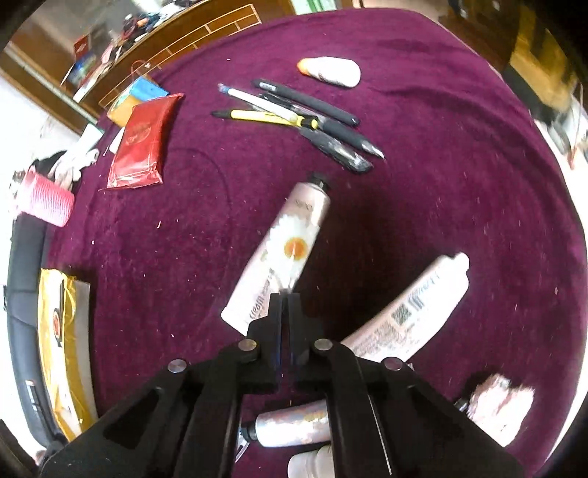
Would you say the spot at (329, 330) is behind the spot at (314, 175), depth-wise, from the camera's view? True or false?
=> false
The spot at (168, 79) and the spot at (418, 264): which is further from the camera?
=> the spot at (168, 79)
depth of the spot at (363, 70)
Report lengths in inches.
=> 7.0 inches
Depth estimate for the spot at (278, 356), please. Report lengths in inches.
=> 3.0 inches
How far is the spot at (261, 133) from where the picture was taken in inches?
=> 7.4 inches
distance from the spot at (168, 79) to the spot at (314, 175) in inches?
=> 16.0 inches
